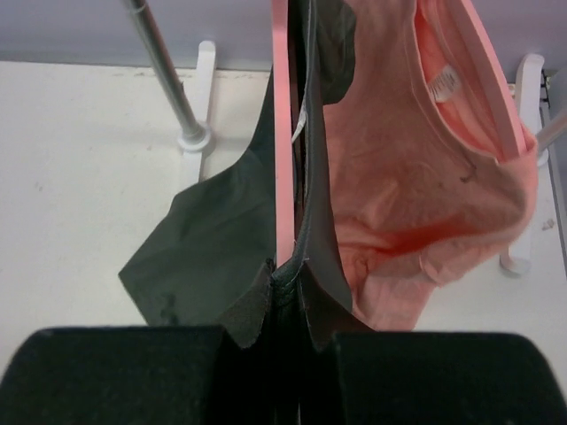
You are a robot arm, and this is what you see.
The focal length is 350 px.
In terms of distance to the camera, between pixel (x=429, y=16) and pixel (x=68, y=193) the larger belongs to pixel (x=68, y=193).
The z-distance from the camera to pixel (x=374, y=173) is 42.3 cm.
Pixel (x=451, y=91) appears at a camera distance of 30.3 cm.
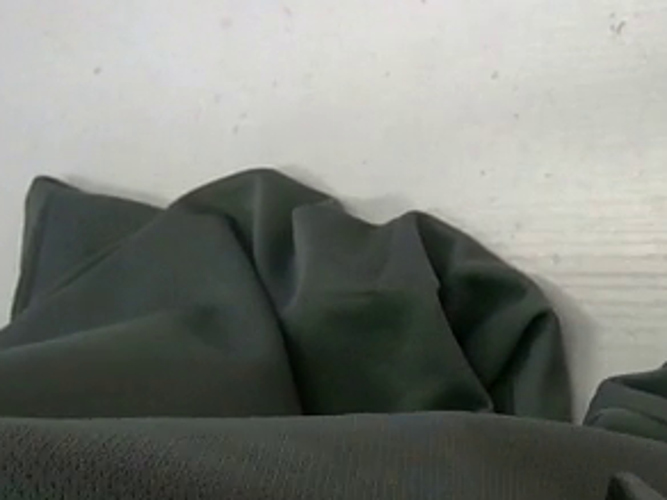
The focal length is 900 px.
In terms of distance to the camera, between pixel (x=631, y=12) and pixel (x=410, y=158) the larger belongs to pixel (x=410, y=158).
The z-distance from the camera to pixel (x=640, y=300) is 24.9 cm.
Pixel (x=553, y=142) appears at a camera distance of 27.7 cm.
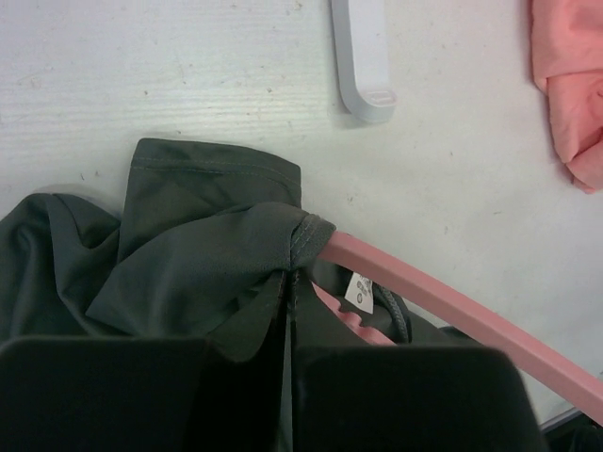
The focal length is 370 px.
In terms of distance to the camera, between pixel (x=566, y=416) and pixel (x=482, y=155) the larger belongs to pixel (x=566, y=416).
The z-distance from the camera to pixel (x=551, y=88) is 32.7 cm.
Pixel (x=426, y=262) appears at a camera distance of 32.1 cm.
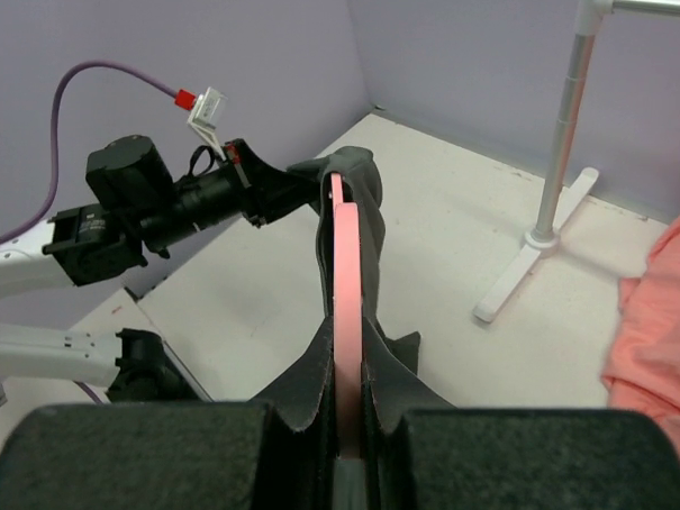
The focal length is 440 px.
In terms of distance to the camera, between pixel (x=672, y=49) and pixel (x=529, y=98) the larger belongs to pixel (x=529, y=98).
The z-distance from the camera to pixel (x=632, y=174) is 73.3 cm.
Pixel (x=357, y=227) appears at a camera distance of 13.0 cm.
